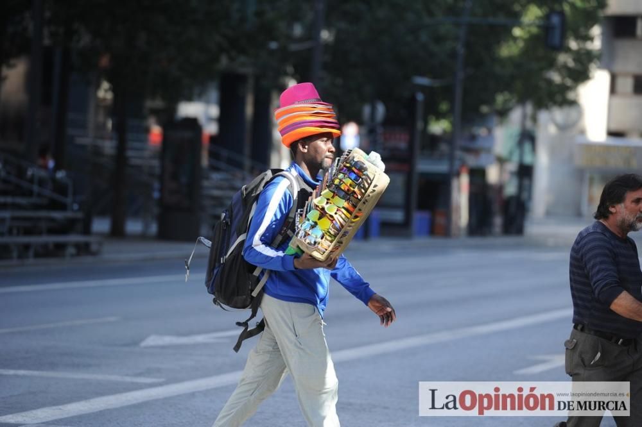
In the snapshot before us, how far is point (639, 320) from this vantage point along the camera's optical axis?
5.54m

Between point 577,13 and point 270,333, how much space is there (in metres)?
43.4

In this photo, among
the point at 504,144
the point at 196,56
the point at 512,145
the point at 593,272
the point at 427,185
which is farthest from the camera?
the point at 504,144

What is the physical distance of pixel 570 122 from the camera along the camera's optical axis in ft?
242

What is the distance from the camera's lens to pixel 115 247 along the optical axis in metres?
25.4

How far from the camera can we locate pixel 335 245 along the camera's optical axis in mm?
5250

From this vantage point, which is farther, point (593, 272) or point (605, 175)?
point (605, 175)

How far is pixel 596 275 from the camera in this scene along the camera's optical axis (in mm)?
5625

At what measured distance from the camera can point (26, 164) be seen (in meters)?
23.5

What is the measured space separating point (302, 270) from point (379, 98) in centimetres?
3673

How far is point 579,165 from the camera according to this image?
74500mm

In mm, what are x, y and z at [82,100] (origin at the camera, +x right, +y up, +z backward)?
(-7592, 3607, -39000)

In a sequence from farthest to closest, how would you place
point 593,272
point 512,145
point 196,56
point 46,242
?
point 512,145, point 196,56, point 46,242, point 593,272

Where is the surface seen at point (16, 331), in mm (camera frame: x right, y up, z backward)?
(-3096, -1204, -12453)

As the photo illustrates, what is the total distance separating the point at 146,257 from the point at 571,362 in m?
18.4

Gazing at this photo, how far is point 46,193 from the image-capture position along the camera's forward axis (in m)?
23.1

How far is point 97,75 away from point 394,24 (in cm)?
1244

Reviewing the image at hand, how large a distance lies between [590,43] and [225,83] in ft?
52.7

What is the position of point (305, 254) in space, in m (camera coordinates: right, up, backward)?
(-0.07, -0.18, -5.29)

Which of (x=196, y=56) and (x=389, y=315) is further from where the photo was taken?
(x=196, y=56)

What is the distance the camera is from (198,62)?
2653 centimetres

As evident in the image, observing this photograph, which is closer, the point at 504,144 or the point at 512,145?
the point at 512,145

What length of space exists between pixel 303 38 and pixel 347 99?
2591 millimetres
